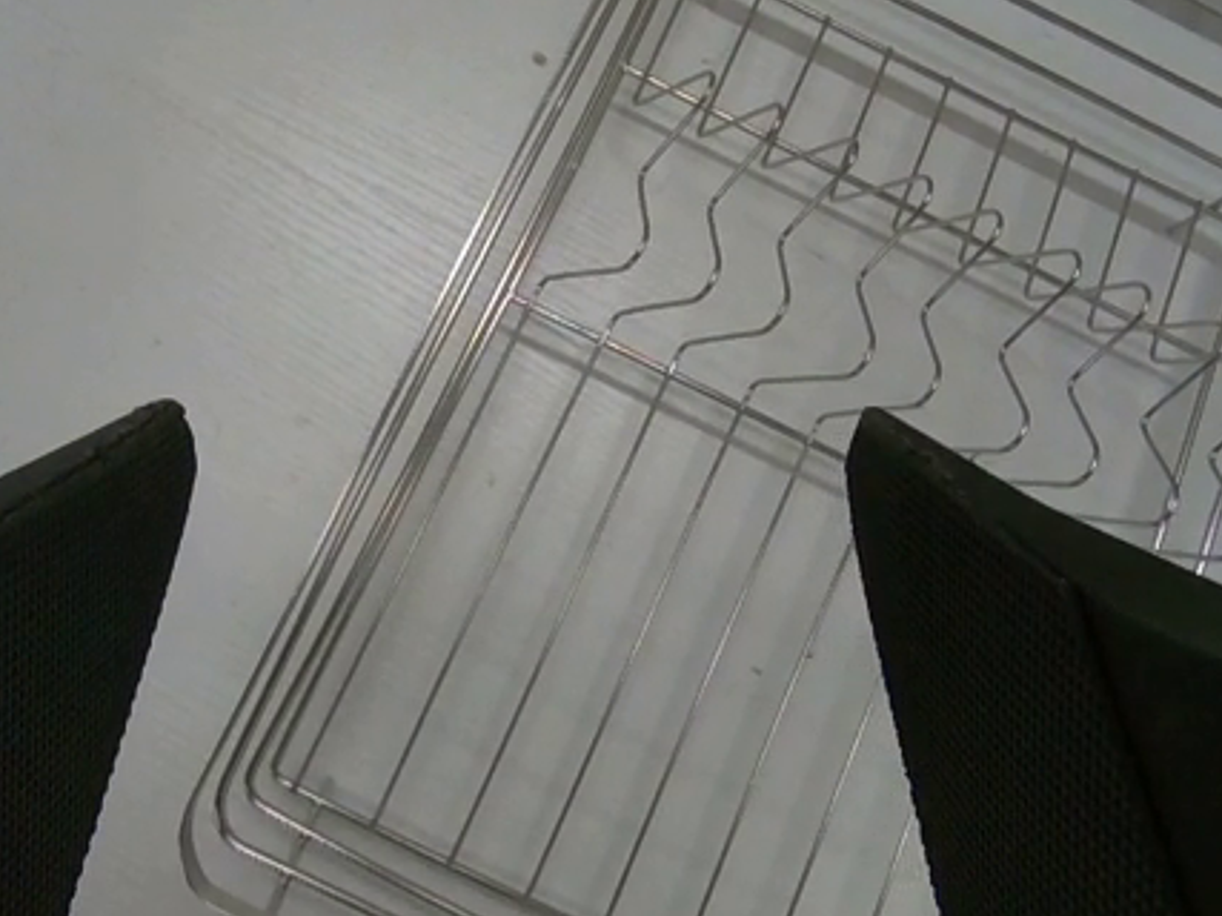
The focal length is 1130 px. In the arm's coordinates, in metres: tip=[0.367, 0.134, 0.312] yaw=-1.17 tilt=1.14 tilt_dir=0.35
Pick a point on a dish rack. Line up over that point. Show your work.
Dish rack: at (871, 147)
Spot straight below the gripper: (464, 535)
Gap right in the picture ≈ 0.170 m
Gap up in the picture ≈ 0.167 m
Picture right, in the arm's axes = (cos(yaw), sin(yaw)) = (cos(-1.17), sin(-1.17)) = (0.390, -0.921)
Picture up, in the arm's axes = (-sin(yaw), cos(yaw)) = (0.921, 0.390)
Move = gap right × picture right + gap up × picture up = 0.170 × (0.390, -0.921) + 0.167 × (0.921, 0.390) = (0.220, -0.091) m
Target = tip + move = (0.367, 0.134) + (0.220, -0.091) = (0.587, 0.043) m
Length of the move = √(0.220² + (-0.091)²) = 0.238 m
Lined up to begin with (within 0.02 m)? 0.238 ≥ 0.02, so no
